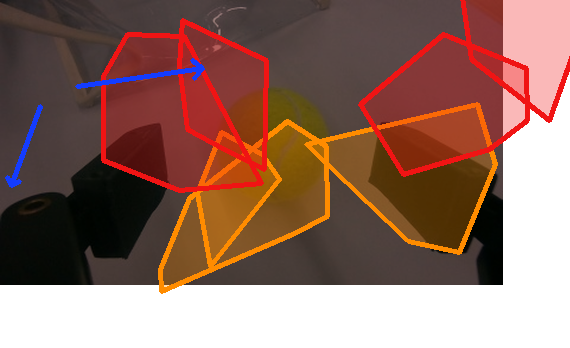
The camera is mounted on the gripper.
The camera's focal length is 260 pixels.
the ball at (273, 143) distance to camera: 12.9 cm
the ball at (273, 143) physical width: 6.3 cm
